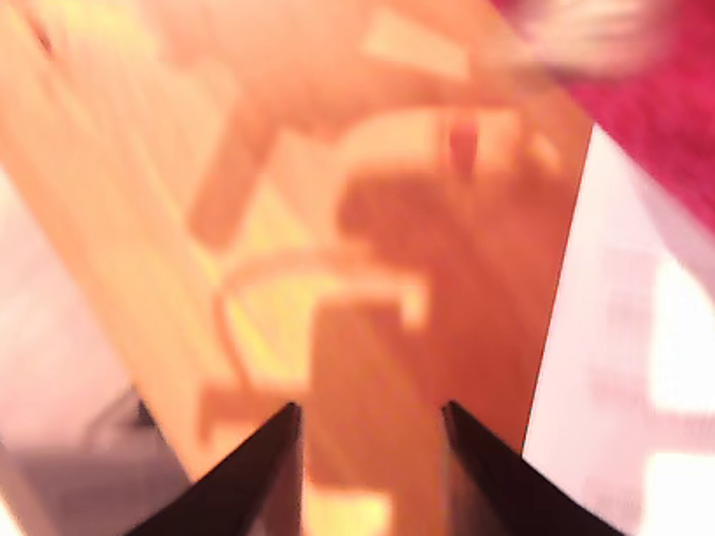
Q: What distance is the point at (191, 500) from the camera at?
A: roughly 97 mm
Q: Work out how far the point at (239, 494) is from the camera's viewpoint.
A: roughly 98 mm
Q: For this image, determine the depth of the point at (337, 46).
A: roughly 289 mm
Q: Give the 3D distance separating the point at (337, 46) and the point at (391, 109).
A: roughly 32 mm
